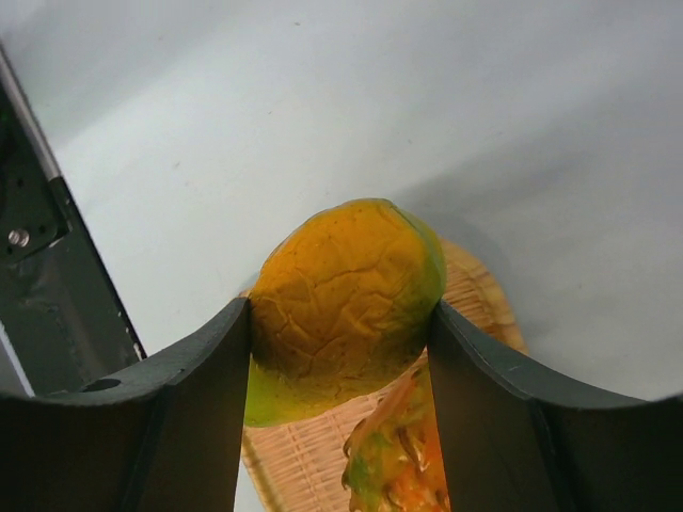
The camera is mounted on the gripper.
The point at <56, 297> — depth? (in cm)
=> 34.0
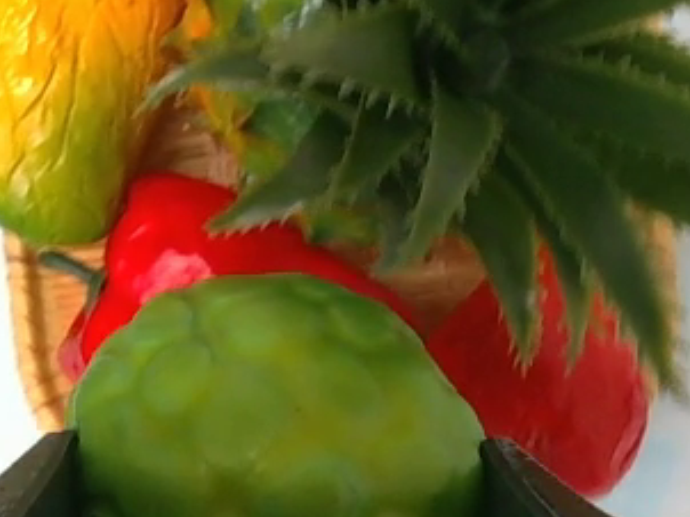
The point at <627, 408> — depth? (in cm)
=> 23.4
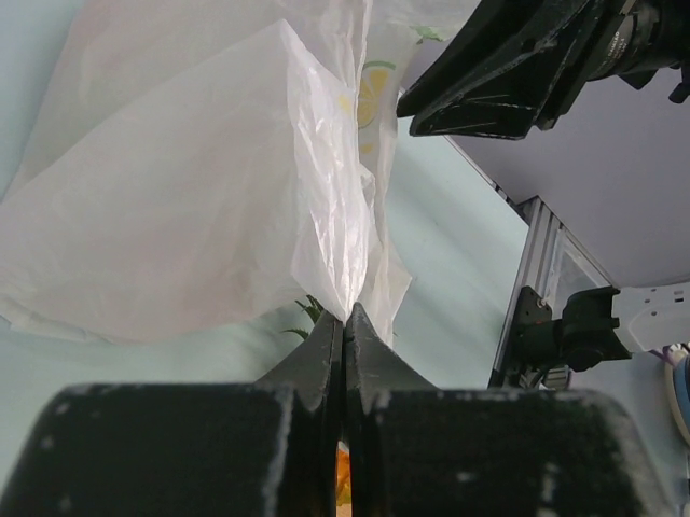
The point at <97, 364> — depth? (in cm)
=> 32.3
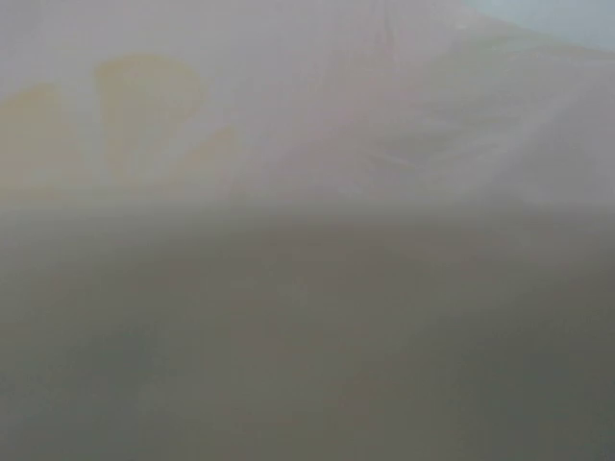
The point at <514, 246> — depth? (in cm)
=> 20.6
